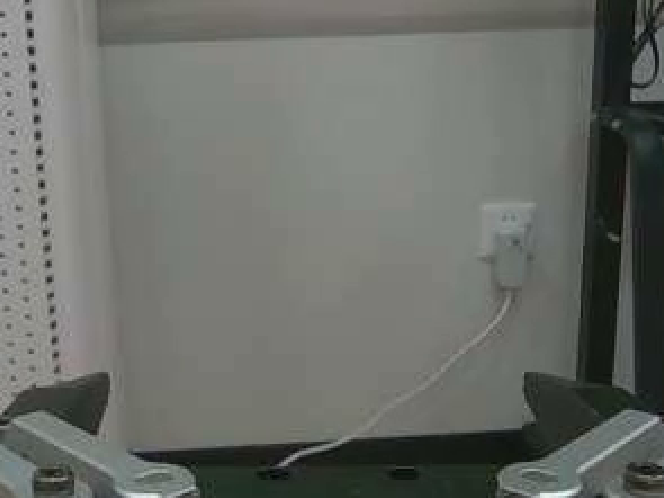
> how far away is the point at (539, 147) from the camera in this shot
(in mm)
roughly 1325 millimeters
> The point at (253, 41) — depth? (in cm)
roughly 122.3 centimeters
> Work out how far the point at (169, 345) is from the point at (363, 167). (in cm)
roughly 39.6 centimeters
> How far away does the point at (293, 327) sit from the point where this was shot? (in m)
roughly 1.357 meters
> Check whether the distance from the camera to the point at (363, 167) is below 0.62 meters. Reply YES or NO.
NO
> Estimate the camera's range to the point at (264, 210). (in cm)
roughly 129.7 centimeters
